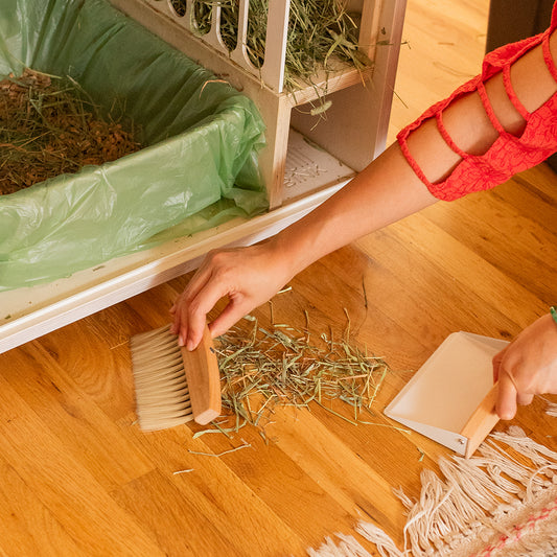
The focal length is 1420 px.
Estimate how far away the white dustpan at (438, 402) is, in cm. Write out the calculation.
Opposite edges: (490, 337), (436, 442)
True size across the line of sight ≈ 16.3 cm
Size in pixels = √((490 − 436)² + (442 − 337)²) = 118 px
Distance from the camera = focal length × true size / size in pixels = 1420 × 16.3 / 118 = 196.2 cm
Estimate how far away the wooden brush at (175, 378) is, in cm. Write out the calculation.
Opposite edges: (168, 325), (167, 429)
True size across the line of sight ≈ 14.0 cm
Size in pixels = √((168 − 167)² + (429 − 325)²) = 104 px
Distance from the camera = focal length × true size / size in pixels = 1420 × 14.0 / 104 = 191.2 cm
